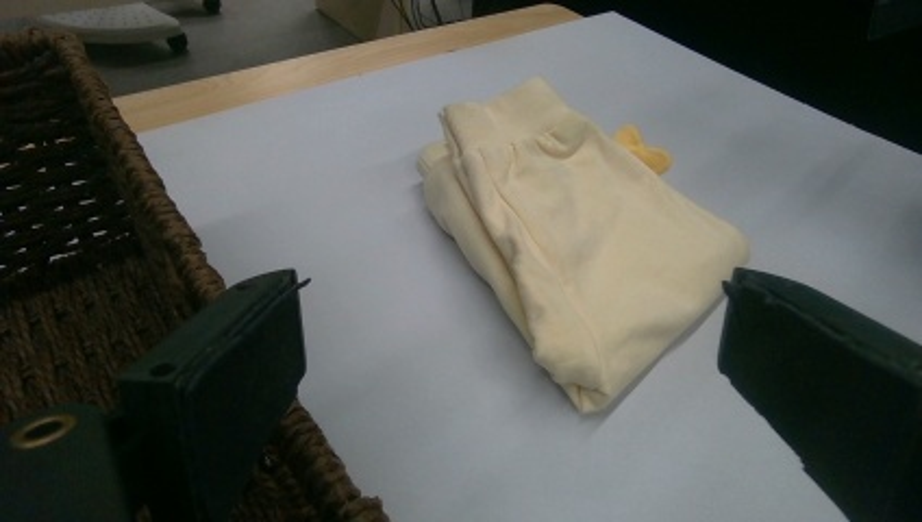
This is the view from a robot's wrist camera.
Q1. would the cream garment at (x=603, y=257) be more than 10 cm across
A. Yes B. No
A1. A

